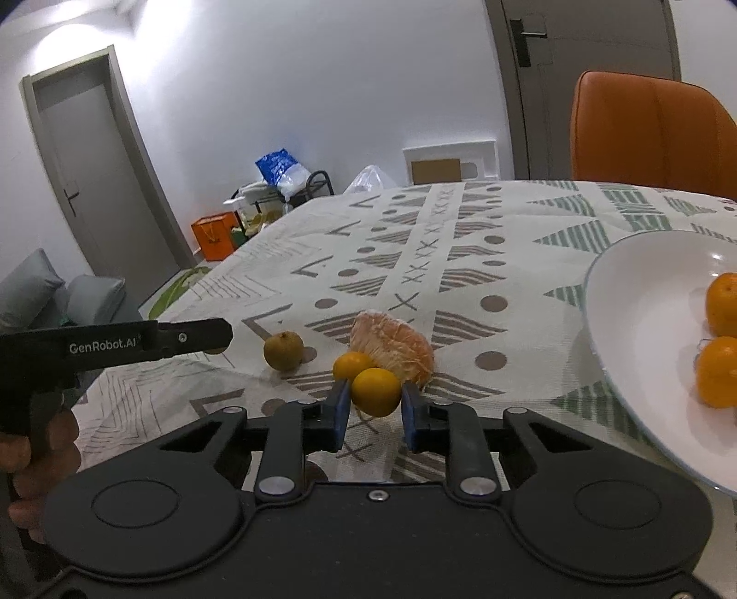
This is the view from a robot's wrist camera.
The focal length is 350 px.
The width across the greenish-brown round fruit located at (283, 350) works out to 2.9 centimeters.
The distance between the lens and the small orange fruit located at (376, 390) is 12.8 centimeters.
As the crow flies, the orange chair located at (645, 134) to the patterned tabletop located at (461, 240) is 54.1 centimeters.
